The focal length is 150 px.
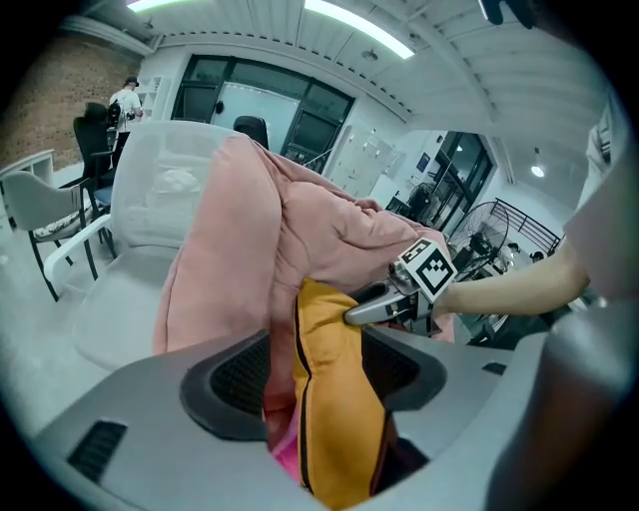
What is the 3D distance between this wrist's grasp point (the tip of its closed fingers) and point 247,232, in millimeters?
144

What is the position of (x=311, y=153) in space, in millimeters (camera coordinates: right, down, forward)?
(-90, -2178, 2758)

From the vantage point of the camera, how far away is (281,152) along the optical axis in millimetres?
2643

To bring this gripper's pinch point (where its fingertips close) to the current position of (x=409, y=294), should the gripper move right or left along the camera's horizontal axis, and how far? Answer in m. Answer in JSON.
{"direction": "right", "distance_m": 0.146}

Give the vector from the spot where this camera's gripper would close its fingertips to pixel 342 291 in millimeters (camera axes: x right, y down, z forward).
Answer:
(55, 24, 229)

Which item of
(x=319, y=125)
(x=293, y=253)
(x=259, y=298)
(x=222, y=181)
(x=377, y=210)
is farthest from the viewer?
(x=319, y=125)

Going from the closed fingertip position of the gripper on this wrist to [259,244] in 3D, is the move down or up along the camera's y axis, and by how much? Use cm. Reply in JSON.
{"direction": "up", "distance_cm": 7.2}

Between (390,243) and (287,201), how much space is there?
0.252 meters

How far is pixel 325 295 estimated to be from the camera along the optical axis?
266mm

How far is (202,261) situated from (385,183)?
3349 mm

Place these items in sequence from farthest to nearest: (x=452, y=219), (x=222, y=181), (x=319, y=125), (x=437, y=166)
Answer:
(x=452, y=219) > (x=437, y=166) > (x=319, y=125) > (x=222, y=181)

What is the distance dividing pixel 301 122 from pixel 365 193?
1.928 metres

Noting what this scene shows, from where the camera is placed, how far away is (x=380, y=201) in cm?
290.8

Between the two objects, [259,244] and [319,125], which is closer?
[259,244]

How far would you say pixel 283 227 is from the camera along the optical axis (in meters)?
0.262

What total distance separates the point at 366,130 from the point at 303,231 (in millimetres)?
2944

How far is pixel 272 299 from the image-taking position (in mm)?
271

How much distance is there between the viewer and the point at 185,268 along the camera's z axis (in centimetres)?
13.1

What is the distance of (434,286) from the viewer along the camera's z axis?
8.20 inches

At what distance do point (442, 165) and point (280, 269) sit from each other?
5.523 metres

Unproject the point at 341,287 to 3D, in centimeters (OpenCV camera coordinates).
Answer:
(6.0, 6.7, 33.3)

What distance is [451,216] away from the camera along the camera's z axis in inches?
168.78

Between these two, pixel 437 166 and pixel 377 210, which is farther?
pixel 437 166

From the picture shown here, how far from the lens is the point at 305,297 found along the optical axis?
266mm

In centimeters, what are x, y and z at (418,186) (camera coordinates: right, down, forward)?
(265.6, -185.6, 322.2)

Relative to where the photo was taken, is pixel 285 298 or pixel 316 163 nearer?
pixel 285 298

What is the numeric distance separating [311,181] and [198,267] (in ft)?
0.790
